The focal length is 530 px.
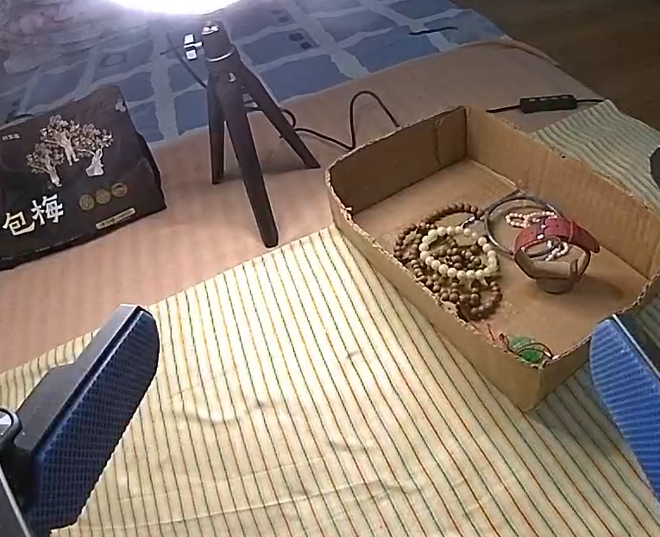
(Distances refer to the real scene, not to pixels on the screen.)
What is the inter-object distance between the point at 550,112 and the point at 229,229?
15.26 inches

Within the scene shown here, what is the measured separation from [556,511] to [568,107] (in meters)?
0.47

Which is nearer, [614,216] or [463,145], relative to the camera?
[614,216]

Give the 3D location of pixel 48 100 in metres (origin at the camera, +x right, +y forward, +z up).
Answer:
(-0.549, 0.885, 0.295)

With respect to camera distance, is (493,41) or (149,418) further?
(493,41)

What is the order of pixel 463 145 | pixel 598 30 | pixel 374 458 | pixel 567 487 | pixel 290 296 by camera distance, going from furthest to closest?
pixel 598 30 > pixel 463 145 > pixel 290 296 > pixel 374 458 > pixel 567 487

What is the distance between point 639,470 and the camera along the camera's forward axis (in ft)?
0.93

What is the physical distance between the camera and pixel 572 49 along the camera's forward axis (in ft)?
4.38

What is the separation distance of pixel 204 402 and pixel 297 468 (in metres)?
0.09

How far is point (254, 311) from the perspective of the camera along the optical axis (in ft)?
1.45

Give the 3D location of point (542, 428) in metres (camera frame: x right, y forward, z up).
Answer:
(0.137, 0.325, -0.112)

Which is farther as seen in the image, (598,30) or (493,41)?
(598,30)

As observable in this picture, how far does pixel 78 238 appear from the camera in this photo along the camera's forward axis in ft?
1.78

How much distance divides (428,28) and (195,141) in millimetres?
444

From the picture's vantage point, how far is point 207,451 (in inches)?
14.12

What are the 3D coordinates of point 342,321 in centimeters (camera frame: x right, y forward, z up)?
(1.0, 42.0, -4.2)

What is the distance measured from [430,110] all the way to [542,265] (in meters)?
0.28

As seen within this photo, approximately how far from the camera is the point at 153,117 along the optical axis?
2.442ft

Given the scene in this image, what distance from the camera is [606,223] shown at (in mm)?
397

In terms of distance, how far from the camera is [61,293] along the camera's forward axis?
495 mm

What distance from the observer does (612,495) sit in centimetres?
27.9

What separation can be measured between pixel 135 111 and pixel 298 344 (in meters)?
0.54

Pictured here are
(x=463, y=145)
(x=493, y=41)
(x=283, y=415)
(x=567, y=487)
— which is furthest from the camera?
(x=493, y=41)
